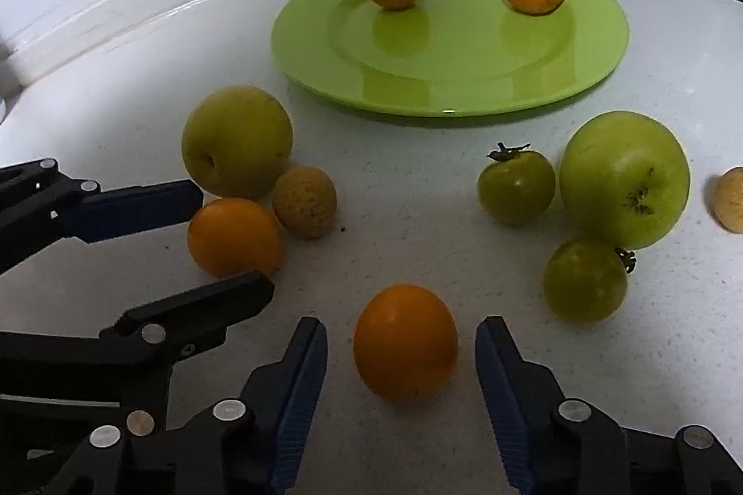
<question>Held up as a printed transparency and seen from its reverse side, which side of the small orange at [404, 347] would the green apple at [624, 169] be on, left or right?
A: left B: right</question>
<answer>A</answer>
<question>To widen the gap between the green apple and the small orange at [404, 347] by moving only the small orange at [404, 347], should it be shoved left or right in the image?
A: right B: left</question>
<answer>B</answer>
